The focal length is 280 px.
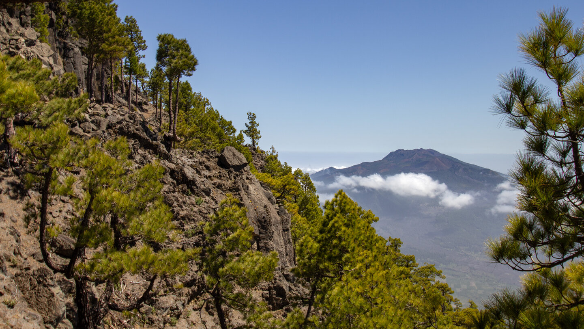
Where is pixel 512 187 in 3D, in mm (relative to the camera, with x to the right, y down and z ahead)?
(4136, 422, 5219)

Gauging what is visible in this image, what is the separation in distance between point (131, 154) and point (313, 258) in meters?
11.8

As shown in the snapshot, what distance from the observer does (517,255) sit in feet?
18.9

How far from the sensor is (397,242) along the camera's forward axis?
3002 cm

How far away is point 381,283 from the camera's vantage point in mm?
12336

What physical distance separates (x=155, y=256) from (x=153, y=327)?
4.18 m

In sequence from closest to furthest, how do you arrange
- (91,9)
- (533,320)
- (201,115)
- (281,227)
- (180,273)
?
1. (533,320)
2. (180,273)
3. (281,227)
4. (91,9)
5. (201,115)

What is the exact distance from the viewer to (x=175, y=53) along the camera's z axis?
24.2 metres

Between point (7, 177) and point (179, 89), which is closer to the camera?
point (7, 177)

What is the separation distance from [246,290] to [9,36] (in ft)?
68.3

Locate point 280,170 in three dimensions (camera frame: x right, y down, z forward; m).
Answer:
(-1.68, 0.85, 40.31)

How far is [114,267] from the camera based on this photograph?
272 inches

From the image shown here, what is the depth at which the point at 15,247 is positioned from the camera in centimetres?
739

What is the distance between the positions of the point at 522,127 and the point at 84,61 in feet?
128

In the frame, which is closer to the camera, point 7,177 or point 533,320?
point 533,320

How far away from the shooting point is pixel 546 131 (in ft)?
17.2

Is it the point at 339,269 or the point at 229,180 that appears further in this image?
the point at 229,180

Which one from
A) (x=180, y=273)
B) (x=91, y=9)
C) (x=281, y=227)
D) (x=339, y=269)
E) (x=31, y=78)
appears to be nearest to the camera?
(x=180, y=273)

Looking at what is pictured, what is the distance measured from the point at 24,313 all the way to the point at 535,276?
36.4ft

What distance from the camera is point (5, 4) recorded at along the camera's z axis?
7.46 metres

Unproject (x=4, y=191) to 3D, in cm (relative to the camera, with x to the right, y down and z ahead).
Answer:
(-910, 85, 880)

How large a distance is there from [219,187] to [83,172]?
28.3 ft

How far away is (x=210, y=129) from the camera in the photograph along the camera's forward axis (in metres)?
35.7
